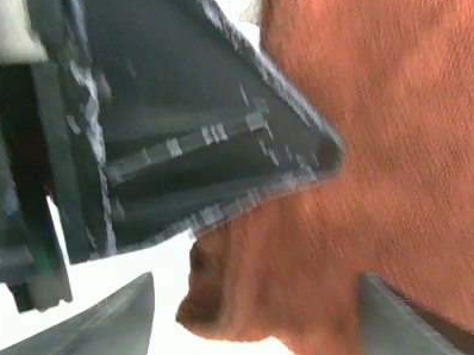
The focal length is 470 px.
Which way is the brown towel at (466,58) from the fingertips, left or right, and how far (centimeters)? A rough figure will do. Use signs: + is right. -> 6
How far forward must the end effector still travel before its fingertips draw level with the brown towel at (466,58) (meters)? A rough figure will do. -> 0.04
